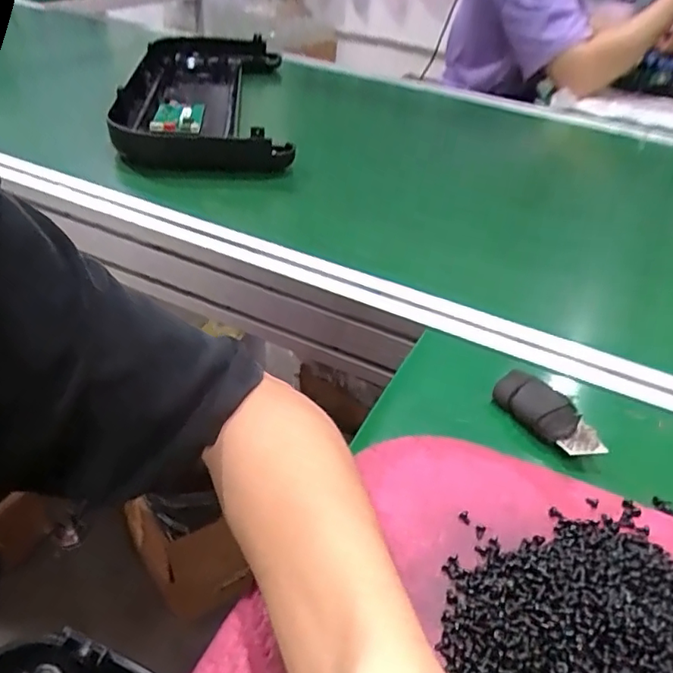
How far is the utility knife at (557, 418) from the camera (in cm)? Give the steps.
Opposite edges: (505, 374), (605, 454)
Actual size parallel to the image plane ≈ 8.0 cm
Size in the image = √((605 - 505)² + (454 - 374)²) = 128 px
Focal length ≈ 560 px
Depth = focal length × actual size / size in the image = 560 × 8.0 / 128 = 35.0 cm
